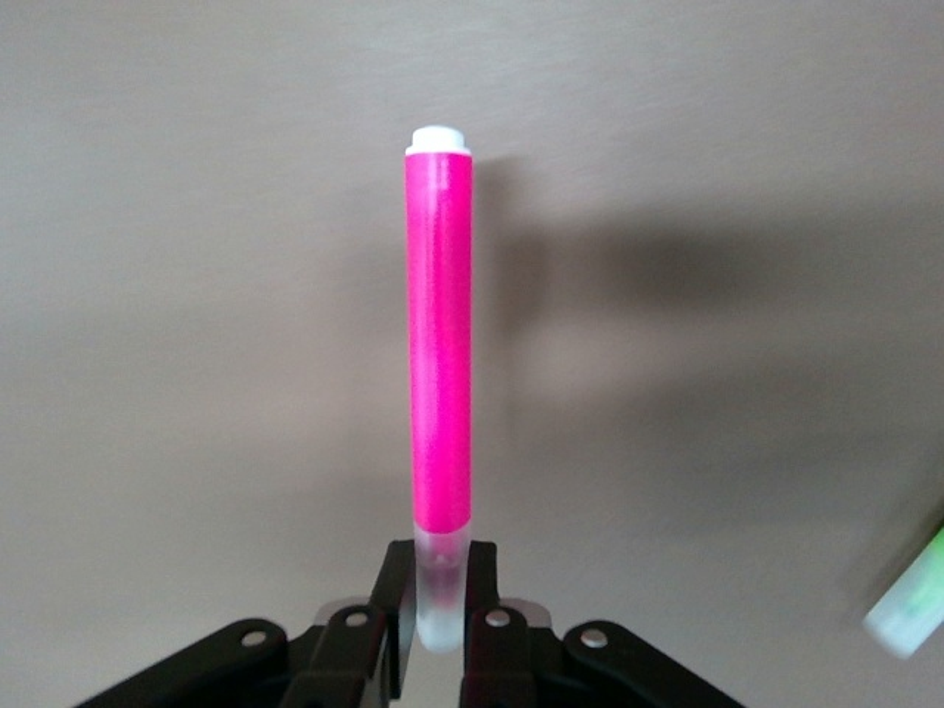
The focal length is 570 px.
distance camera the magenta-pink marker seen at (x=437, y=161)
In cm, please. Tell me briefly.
It's about 11.7 cm away.
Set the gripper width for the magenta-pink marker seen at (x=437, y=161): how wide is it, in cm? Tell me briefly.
I'd put it at 1.4 cm.
